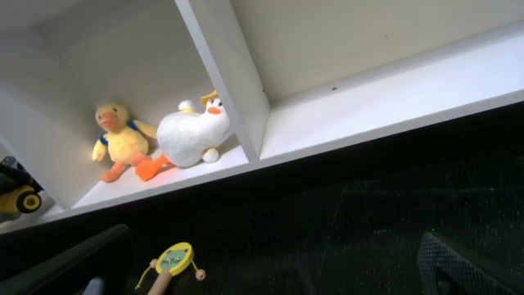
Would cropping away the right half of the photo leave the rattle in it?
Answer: Yes
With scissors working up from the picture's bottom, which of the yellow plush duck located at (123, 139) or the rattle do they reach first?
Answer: The rattle
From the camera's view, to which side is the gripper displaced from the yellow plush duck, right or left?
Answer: Right
